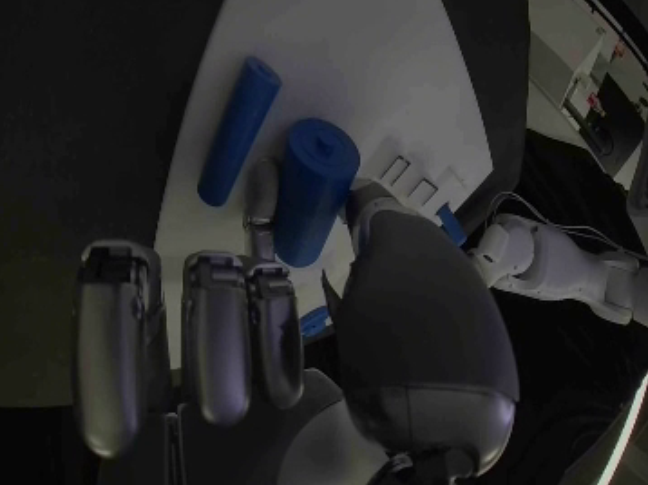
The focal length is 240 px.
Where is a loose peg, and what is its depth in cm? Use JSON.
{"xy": [236, 131], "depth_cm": 7.9}
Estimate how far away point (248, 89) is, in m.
0.072
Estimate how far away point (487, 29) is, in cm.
11.5
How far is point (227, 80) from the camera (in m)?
0.080
